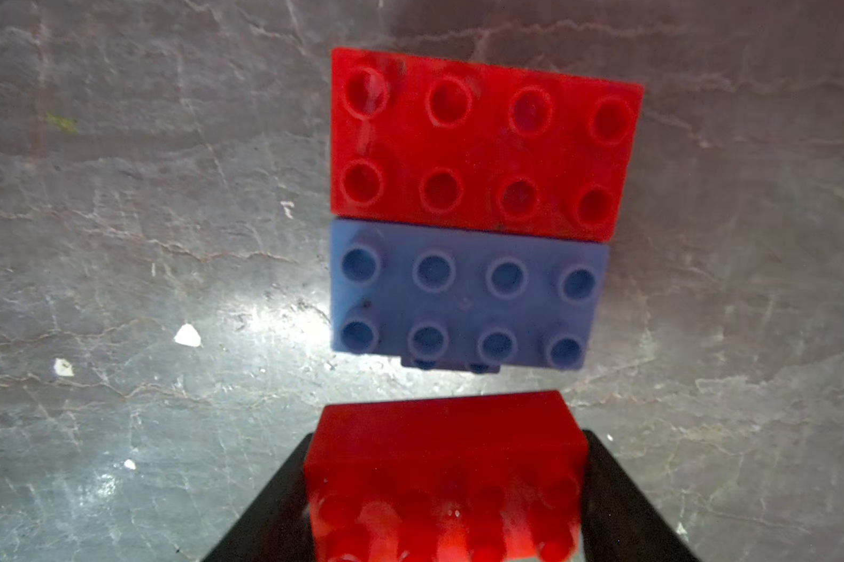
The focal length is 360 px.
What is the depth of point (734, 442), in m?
0.148
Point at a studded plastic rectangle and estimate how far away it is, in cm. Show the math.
Pixel: (469, 146)
Edge pixels: (331, 130), (627, 163)
Apparent span = sqrt((627 - 331)**2 + (163 - 130)**2) = 298 px
Actual span ~ 6.2 cm
Distance from the camera = focal length * actual span / apparent span = 360 * 6.2 / 298 = 7.5 cm
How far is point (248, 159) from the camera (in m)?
0.111
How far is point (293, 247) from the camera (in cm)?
12.0
